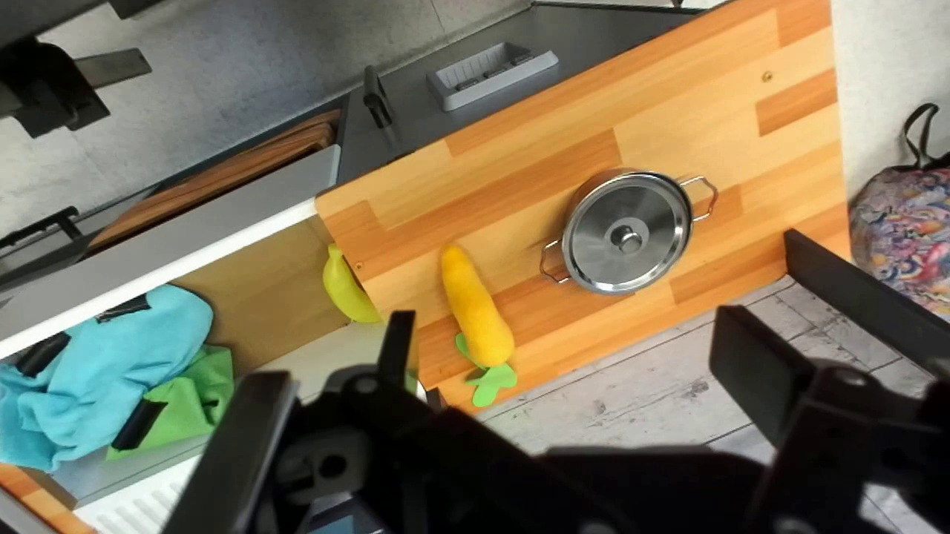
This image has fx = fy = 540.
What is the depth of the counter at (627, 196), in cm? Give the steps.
Actual size ≈ 39.1 cm
Endpoints: (373, 305), (837, 108)
Apparent size = √((837 − 373)² + (305 − 108)²) = 504 px
Depth = focal length × actual size / apparent size = 540 × 39.1 / 504 = 41.9 cm
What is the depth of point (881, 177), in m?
1.08
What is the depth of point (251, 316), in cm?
52.6
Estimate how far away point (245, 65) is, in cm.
86.1
